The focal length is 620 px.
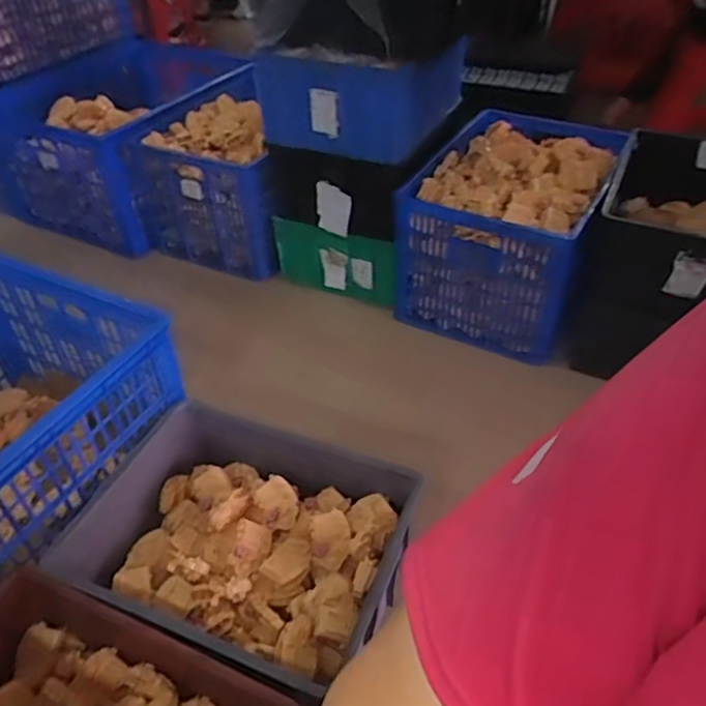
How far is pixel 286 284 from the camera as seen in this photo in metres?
1.920

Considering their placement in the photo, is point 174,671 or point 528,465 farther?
point 174,671

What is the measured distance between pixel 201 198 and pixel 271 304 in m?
0.380

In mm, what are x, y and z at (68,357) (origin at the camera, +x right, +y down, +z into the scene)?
(-643, 11, 1396)

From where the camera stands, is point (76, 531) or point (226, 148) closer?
point (76, 531)

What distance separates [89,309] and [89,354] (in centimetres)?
15.0

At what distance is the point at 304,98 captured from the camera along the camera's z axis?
5.374 ft

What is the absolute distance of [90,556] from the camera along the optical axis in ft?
3.625

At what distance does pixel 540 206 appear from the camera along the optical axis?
4.976ft

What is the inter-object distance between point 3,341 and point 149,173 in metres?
0.702

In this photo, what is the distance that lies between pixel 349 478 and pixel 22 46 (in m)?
1.974

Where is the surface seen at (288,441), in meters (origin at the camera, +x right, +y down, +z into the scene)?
(-0.126, 0.172, 1.200)

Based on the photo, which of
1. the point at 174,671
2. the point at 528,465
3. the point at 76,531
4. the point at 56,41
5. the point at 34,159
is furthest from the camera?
the point at 56,41

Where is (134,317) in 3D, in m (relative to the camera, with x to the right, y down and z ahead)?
(-0.423, -0.069, 1.192)

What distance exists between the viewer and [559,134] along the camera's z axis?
2029mm

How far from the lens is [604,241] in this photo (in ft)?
4.583

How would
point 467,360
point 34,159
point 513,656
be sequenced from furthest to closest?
point 34,159, point 467,360, point 513,656

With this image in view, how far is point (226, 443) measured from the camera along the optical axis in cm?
128.5

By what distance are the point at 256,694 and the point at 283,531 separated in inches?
12.56

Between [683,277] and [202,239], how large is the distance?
137.1cm

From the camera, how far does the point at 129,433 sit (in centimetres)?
116.9

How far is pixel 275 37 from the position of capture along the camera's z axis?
1609 millimetres

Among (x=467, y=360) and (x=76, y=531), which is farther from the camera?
(x=467, y=360)
